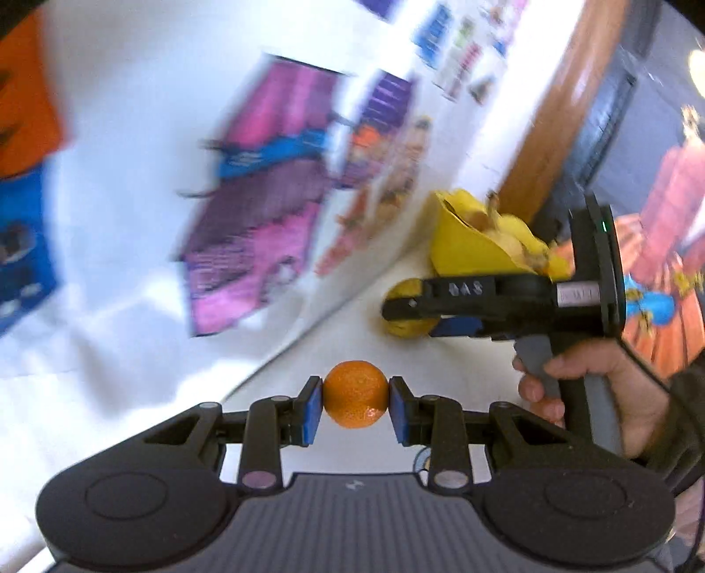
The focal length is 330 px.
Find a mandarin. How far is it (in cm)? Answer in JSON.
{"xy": [356, 400], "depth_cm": 13.4}
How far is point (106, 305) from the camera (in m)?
0.069
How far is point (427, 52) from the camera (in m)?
0.128
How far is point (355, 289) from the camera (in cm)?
29.3
